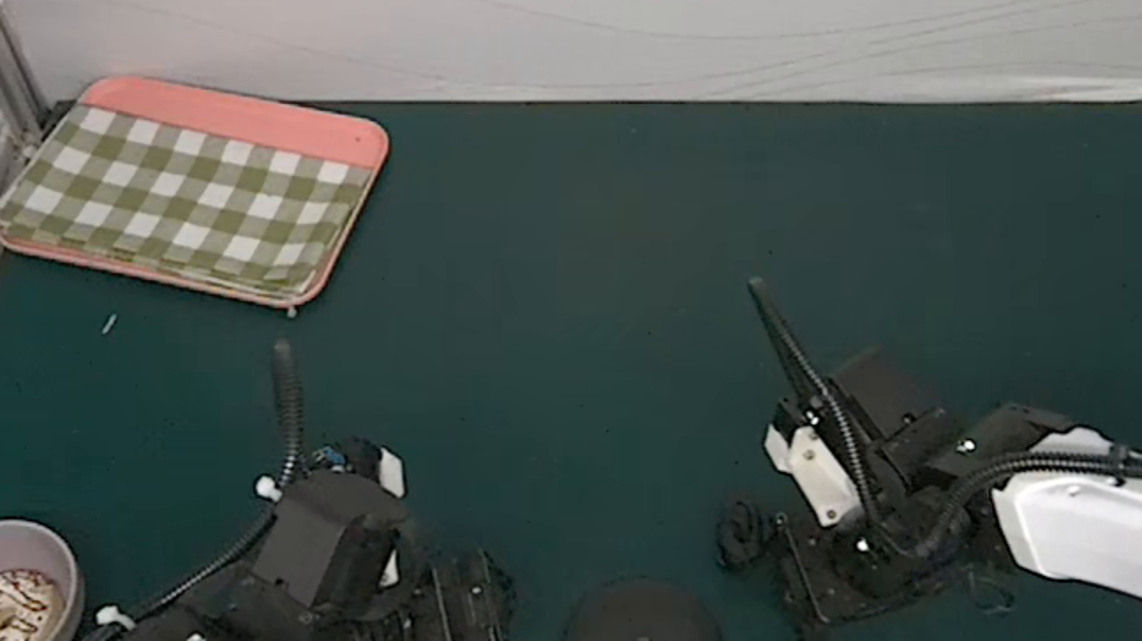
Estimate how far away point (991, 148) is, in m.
1.22
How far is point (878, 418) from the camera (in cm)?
73.6
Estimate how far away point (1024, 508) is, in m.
0.63
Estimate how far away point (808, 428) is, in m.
0.76
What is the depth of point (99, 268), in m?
1.11
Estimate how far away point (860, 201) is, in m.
1.18
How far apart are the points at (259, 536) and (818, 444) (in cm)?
32.0
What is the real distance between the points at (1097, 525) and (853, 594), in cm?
24.0
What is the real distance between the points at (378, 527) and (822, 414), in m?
0.26
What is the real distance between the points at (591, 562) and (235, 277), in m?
0.40
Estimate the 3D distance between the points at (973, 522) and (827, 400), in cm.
11.1
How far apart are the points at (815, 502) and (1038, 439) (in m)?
0.21
